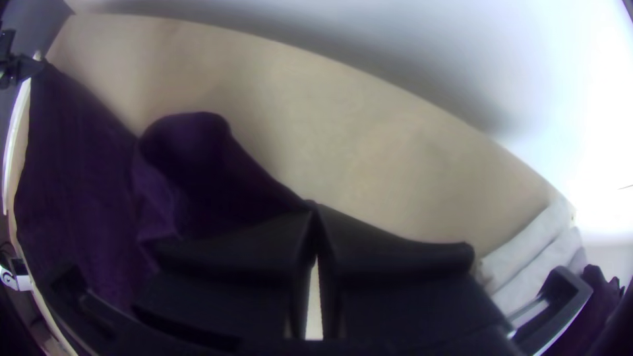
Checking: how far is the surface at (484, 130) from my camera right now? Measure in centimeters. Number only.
33.1

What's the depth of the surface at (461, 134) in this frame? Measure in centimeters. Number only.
16.5

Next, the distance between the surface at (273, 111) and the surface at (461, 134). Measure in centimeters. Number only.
15.6

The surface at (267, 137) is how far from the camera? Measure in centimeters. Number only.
16.0

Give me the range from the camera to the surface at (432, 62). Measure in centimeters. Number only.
26.2

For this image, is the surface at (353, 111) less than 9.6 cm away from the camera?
No.

